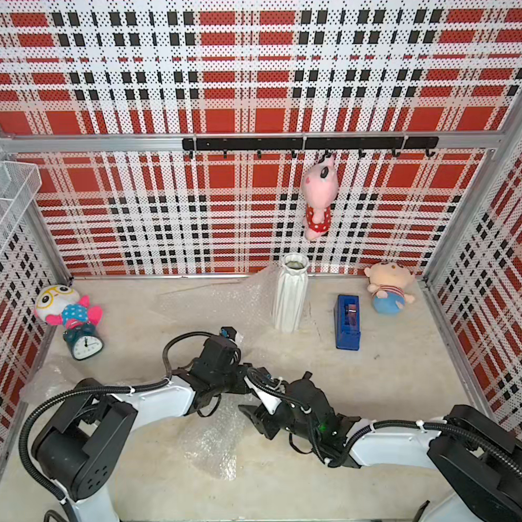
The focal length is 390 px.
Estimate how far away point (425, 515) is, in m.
0.640
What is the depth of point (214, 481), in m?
0.843
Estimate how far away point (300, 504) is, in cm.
82.1
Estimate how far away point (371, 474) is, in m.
0.854
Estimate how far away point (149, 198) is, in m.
1.067
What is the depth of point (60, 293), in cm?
110.1
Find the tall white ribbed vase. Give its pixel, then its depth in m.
(290, 294), 0.978 m
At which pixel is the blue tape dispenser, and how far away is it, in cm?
(348, 335), 102.2 cm
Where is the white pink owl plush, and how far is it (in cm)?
(58, 305), 107.9 cm
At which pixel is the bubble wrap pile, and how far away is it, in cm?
(245, 306), 110.1 cm
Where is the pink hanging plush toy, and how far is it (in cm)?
(319, 199), 93.9 cm
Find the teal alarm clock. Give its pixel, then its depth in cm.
(84, 341), 101.5 cm
